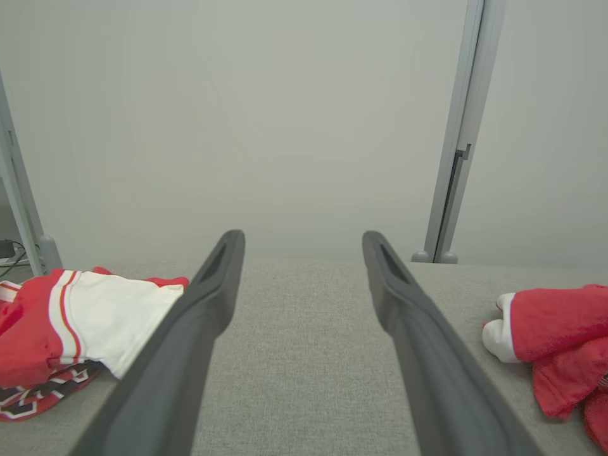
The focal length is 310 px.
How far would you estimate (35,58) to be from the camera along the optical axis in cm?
63.1

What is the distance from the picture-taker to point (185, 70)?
627 mm

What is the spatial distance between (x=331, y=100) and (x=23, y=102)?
0.68 meters

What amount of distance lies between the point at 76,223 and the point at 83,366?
676 mm

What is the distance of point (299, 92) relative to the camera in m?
0.63

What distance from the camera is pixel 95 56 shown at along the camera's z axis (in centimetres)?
62.5

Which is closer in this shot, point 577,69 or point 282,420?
point 282,420

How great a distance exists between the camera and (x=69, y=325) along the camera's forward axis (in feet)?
0.90

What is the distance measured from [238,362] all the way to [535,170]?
28.58 inches

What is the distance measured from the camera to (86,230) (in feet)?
2.61

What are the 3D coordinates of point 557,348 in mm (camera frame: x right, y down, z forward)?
(198, 95, 233)

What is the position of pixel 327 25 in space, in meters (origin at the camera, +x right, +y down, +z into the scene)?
(0.045, -0.390, 0.578)

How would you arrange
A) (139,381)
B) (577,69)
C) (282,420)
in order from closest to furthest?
(139,381)
(282,420)
(577,69)

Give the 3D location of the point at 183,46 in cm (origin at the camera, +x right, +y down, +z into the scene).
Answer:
(-24.2, -36.4, 60.9)

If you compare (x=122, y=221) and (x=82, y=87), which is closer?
(x=82, y=87)

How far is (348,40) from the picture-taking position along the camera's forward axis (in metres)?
0.59

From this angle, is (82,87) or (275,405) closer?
(275,405)

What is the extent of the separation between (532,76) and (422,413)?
759 millimetres

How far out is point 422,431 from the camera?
62 millimetres

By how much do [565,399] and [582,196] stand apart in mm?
664

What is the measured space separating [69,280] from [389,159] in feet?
1.95

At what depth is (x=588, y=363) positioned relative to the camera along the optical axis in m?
0.21

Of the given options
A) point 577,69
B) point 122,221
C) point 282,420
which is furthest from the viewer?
point 122,221
